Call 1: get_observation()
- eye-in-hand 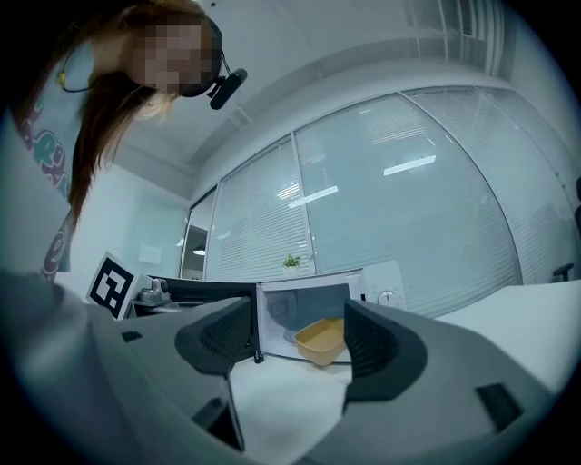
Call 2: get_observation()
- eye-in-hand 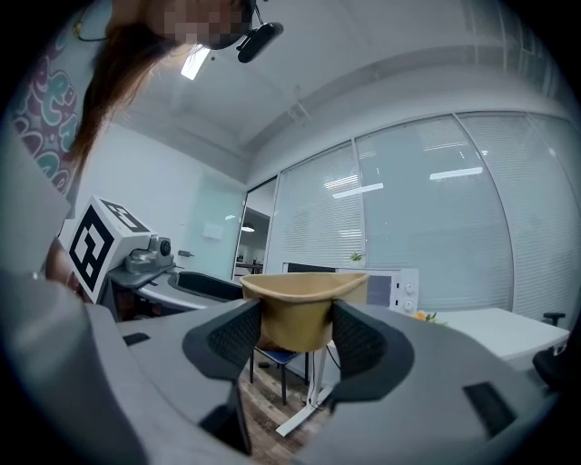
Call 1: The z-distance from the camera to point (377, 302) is 0.247 m.
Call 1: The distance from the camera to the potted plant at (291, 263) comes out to 0.477 m.
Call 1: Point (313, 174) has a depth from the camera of 0.866 m.
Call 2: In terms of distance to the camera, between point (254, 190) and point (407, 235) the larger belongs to point (254, 190).
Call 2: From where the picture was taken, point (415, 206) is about 0.753 m away.
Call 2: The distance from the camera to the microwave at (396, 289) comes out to 0.515 m.
